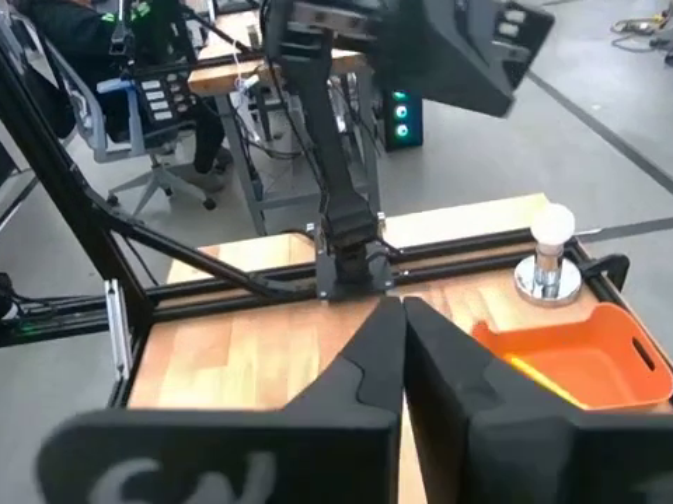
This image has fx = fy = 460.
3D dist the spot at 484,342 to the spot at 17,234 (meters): 2.76
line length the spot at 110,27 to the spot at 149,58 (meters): 0.18
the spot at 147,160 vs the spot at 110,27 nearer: spot at 110,27
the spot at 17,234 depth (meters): 2.52
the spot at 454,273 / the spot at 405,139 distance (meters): 2.08
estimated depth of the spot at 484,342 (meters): 0.59
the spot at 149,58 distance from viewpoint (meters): 1.81
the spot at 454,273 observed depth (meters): 0.75
